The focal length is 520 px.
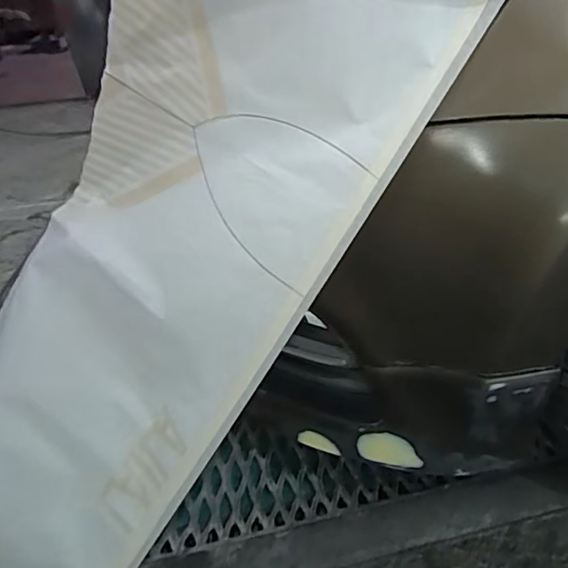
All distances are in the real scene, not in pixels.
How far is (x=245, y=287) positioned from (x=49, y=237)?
25.3 cm

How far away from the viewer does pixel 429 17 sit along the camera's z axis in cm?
36.8

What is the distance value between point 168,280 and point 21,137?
2.225 meters

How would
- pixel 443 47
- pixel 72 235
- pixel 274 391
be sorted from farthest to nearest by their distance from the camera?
pixel 274 391, pixel 72 235, pixel 443 47

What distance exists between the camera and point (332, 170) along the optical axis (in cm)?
42.8

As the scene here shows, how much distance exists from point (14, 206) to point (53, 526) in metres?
1.539

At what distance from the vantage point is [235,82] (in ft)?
1.566

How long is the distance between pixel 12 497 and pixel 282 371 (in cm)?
28.5

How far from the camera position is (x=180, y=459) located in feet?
1.675

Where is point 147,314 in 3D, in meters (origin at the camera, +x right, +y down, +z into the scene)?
(-0.116, 0.026, 0.527)

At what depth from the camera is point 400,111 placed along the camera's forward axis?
1.288 feet

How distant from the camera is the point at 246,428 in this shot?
0.926m

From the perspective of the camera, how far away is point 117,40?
52.4cm

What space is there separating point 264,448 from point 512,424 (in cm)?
47.5

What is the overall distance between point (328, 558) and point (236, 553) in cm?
12.4

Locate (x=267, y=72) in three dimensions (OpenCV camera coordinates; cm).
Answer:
(-0.7, -18.7, 45.7)

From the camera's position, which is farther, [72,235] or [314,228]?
[72,235]

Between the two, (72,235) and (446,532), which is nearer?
(72,235)

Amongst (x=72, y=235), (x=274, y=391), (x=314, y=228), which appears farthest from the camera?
(x=274, y=391)

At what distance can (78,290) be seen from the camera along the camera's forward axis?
0.573 m

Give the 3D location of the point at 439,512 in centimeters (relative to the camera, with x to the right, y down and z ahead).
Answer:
(23.2, 32.7, 72.5)

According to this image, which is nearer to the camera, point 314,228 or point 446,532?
point 314,228

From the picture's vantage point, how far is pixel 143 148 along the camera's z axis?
1.815 ft
